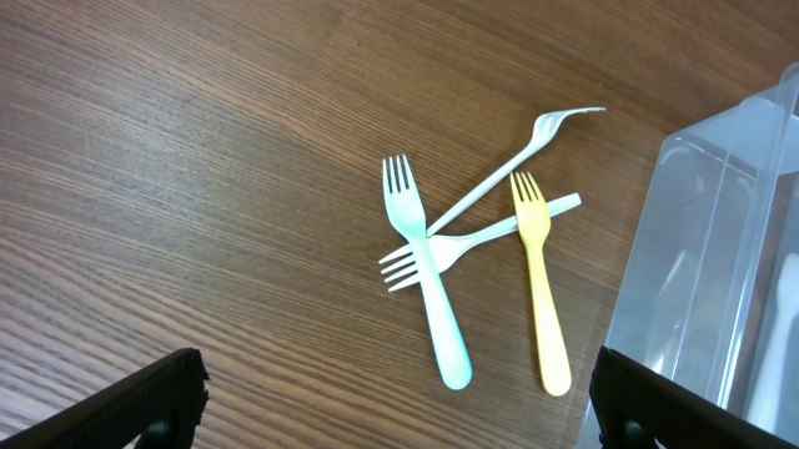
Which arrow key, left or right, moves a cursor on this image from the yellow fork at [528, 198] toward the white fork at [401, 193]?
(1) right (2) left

(2)

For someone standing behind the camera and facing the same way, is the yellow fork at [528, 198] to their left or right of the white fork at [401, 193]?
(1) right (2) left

(1)

